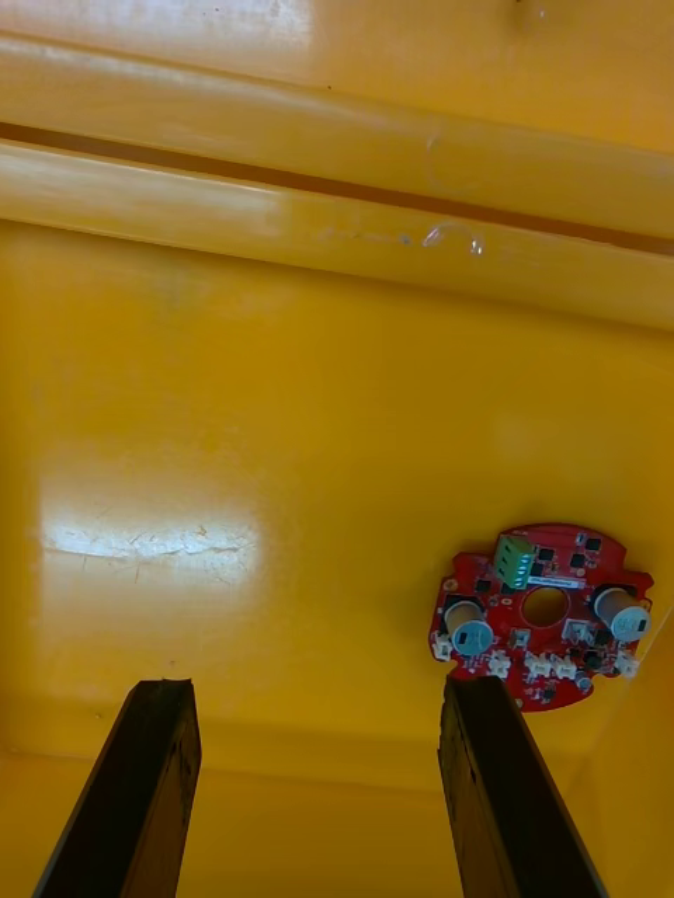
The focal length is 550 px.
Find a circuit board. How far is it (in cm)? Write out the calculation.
Location: (542, 619)
Edges: (439, 588), (636, 641)
Apparent size = √((636 − 439)² + (641 − 588)²) = 204 px
Actual size ≈ 7.9 cm
Distance = focal length × actual size / apparent size = 550 × 7.9 / 204 = 21.3 cm
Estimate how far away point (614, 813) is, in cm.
26.1
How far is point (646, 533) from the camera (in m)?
0.223
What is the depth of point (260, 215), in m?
0.112
